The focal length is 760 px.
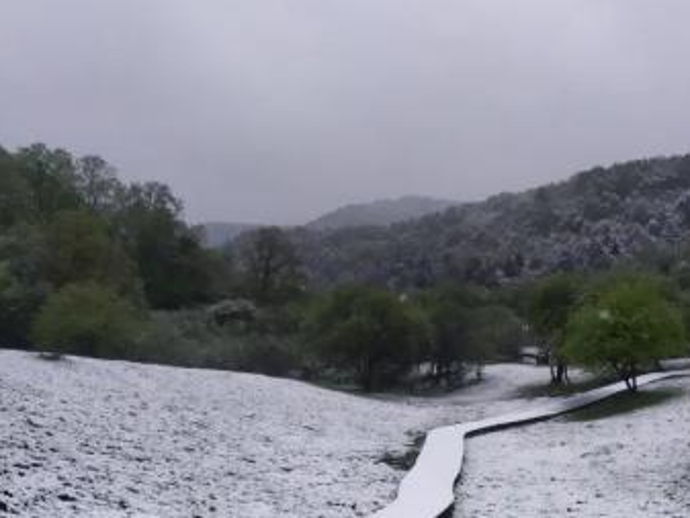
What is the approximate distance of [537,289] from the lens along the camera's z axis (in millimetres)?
50584

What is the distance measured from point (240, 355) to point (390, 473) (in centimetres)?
3503

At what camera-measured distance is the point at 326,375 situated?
62.9m

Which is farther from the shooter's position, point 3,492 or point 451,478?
point 451,478

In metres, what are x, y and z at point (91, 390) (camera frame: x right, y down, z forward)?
(-7.18, 3.78, 22.81)

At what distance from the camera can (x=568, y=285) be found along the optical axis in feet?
161

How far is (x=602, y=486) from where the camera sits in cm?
1788

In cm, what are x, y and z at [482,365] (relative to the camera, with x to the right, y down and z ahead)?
(1075, 836, 5839)

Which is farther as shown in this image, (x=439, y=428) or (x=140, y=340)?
(x=140, y=340)

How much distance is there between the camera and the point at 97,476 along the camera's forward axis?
556 inches

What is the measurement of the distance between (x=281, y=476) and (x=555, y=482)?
693 centimetres

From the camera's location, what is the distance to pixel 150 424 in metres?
20.4

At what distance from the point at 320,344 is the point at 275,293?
25798mm

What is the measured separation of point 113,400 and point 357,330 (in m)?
30.7

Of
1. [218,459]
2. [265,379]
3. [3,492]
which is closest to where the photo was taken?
[3,492]

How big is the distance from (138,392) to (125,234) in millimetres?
51654

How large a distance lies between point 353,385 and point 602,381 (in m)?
20.9

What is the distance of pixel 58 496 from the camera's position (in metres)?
12.2

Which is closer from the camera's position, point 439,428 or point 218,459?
point 218,459

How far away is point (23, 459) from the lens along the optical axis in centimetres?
1386

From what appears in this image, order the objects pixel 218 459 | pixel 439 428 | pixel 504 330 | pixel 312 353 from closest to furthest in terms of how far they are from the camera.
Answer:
pixel 218 459 < pixel 439 428 < pixel 312 353 < pixel 504 330

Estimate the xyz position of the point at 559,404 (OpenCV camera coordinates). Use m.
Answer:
(10.30, 6.99, 35.28)

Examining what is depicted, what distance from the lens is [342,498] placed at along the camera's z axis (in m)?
16.1
